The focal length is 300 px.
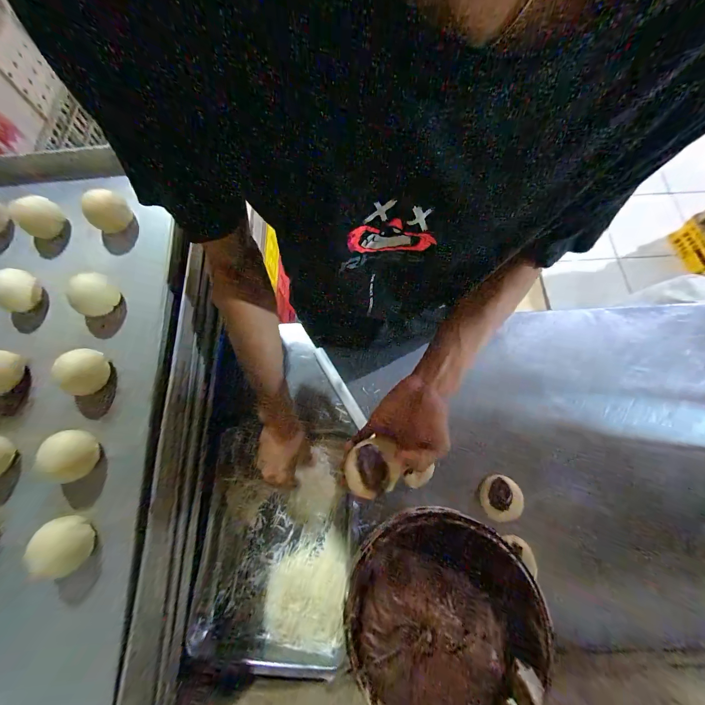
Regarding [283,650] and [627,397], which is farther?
[627,397]

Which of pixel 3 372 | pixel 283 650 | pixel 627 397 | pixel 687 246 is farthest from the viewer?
pixel 687 246

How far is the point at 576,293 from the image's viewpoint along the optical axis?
1.768m

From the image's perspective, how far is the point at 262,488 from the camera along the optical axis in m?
0.536

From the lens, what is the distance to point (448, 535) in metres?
0.369

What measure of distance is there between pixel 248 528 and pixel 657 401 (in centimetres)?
77.9

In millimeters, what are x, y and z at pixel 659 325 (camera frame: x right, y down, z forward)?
(617, -54, 609)

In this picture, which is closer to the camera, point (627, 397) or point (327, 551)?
point (327, 551)

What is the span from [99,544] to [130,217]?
0.413m

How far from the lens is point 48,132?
27.95 inches

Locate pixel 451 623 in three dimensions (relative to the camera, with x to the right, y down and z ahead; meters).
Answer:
(0.108, 0.294, 0.328)

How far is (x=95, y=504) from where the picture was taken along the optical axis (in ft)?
1.146

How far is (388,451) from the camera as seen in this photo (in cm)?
33.5

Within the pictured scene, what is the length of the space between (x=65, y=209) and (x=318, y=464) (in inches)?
21.76

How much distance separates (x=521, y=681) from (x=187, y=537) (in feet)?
1.411

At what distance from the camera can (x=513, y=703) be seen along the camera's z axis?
32.7cm

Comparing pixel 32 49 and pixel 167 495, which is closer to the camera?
pixel 167 495

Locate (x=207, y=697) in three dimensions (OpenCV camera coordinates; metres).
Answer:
(-0.201, 0.481, 0.421)

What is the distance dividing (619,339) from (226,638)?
880mm

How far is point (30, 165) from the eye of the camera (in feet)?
2.149

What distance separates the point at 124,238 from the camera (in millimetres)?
418

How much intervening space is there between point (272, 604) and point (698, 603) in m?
0.647

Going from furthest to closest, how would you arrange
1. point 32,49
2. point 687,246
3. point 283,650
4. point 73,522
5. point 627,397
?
point 687,246 > point 32,49 > point 627,397 > point 283,650 > point 73,522
